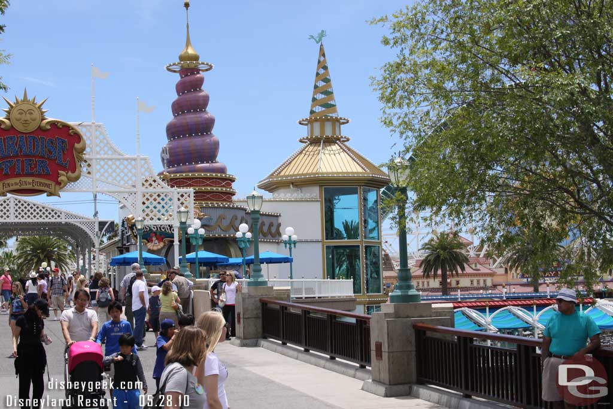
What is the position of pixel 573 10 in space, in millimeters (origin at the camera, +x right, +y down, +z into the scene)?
(3692, -2679, 11266)

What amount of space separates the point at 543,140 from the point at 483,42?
211 cm

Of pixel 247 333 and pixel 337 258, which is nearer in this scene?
pixel 247 333

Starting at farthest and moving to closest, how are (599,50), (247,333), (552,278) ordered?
(247,333)
(552,278)
(599,50)

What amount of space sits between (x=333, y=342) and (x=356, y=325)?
4.37ft

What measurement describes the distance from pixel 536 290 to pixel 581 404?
180ft

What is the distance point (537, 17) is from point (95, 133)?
2455cm

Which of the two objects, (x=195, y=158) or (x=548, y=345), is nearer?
(x=548, y=345)

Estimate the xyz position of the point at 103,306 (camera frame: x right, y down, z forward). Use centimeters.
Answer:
(-457, 229, 1834)

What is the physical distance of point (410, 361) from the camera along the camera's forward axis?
12.0 m

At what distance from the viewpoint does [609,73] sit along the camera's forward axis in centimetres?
1116

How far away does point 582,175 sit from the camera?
1116 cm

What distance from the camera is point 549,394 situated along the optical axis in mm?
8602

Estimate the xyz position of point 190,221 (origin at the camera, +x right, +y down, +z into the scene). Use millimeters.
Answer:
(-4532, 679, 31906)

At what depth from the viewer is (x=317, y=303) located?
3319 centimetres

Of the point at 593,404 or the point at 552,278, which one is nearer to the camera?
the point at 593,404

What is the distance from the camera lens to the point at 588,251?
11695 mm

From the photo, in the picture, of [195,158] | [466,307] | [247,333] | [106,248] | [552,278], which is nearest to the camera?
[552,278]

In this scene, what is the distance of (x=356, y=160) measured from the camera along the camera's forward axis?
159 ft

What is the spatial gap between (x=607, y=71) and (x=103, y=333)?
7.48 m

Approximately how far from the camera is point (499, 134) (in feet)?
35.2

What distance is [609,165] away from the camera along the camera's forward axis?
1066 cm

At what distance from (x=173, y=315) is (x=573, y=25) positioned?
942 cm
